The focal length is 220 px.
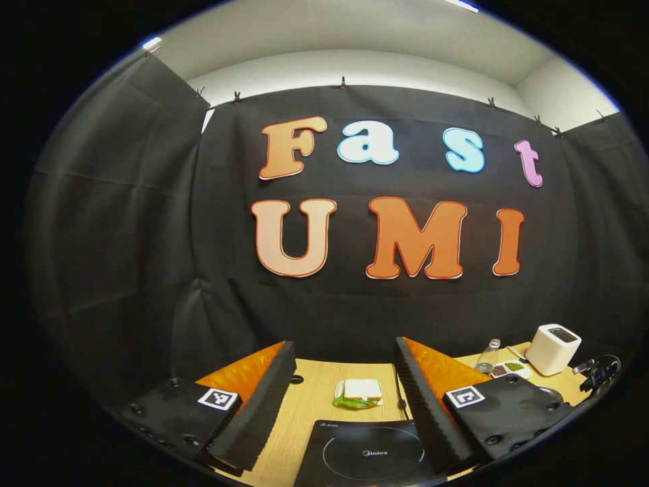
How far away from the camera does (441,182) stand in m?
0.618

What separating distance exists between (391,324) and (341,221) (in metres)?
0.423

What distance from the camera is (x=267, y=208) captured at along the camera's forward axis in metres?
0.697

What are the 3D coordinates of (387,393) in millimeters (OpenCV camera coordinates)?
(164, 473, 435)

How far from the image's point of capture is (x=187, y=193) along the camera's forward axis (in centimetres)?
63.8

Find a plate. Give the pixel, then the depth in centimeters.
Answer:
(339, 389), 44.6 centimeters

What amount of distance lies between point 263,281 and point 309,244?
22.5 cm

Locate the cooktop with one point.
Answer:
(366, 456)

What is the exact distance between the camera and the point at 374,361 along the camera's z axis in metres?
0.658

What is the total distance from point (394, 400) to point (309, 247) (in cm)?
58.6

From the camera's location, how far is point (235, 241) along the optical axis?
72.5cm

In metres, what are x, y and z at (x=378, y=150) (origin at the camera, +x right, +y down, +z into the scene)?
(0.179, -0.362, 0.652)

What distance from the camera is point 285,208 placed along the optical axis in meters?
0.688

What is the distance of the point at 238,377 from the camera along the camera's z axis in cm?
8.8

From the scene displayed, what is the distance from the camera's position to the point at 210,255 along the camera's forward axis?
2.269 ft

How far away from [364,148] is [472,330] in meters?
0.858
